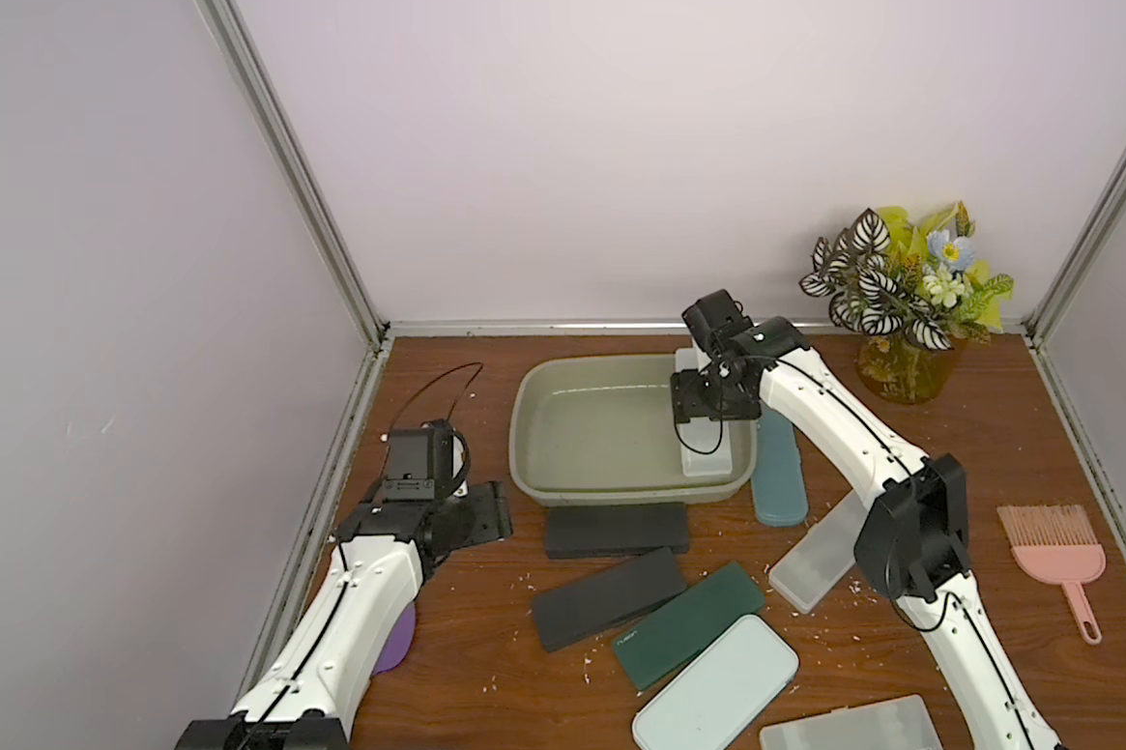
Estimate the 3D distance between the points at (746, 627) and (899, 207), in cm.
66.6
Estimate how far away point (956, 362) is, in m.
1.106
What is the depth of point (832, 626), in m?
0.894
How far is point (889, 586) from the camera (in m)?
0.657
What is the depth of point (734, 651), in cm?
85.3
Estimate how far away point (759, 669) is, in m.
0.838
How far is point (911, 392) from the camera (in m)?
1.116
